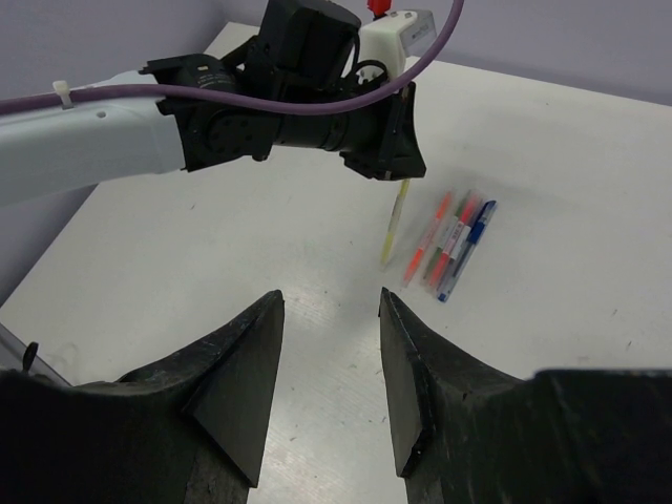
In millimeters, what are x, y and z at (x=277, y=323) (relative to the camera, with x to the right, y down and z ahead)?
(-22, 24, 135)

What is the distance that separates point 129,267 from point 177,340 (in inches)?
6.45

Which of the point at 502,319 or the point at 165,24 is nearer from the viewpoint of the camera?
the point at 502,319

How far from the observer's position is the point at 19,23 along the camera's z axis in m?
0.588

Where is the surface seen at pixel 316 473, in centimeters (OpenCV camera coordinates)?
(-3.1, 24.7, 45.4)

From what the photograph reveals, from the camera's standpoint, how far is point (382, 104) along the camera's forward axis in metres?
0.388

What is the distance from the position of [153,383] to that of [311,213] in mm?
537

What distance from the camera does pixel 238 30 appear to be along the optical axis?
82.9 centimetres

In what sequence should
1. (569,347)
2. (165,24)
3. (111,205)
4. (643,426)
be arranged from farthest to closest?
(165,24) > (111,205) > (569,347) > (643,426)

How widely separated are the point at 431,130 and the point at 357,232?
7.58 inches

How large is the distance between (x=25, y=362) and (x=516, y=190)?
0.728 metres

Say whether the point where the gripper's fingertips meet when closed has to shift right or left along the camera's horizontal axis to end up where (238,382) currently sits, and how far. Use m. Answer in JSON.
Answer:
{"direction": "left", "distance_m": 0.018}

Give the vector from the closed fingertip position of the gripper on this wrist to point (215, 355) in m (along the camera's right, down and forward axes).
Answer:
(-0.021, 0.004, -0.064)

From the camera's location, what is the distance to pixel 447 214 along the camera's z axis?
0.544 m

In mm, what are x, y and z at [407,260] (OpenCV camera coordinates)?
(82, 14, 531)

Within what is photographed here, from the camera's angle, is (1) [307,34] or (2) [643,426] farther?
(1) [307,34]

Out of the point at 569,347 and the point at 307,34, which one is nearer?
the point at 307,34

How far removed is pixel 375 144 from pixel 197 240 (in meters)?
0.351

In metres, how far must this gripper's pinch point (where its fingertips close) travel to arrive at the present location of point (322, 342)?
0.379

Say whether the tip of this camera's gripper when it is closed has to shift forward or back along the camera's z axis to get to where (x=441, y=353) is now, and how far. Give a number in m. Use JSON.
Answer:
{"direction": "back", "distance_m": 0.062}

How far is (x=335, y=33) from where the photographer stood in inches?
12.02

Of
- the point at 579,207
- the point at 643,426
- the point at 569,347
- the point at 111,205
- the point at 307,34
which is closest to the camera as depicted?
the point at 643,426

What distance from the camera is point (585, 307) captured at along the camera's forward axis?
456 mm

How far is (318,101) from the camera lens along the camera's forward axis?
348 mm

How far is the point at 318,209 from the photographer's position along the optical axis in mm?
599

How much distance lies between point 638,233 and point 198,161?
48.4 cm

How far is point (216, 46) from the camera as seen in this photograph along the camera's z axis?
825 millimetres
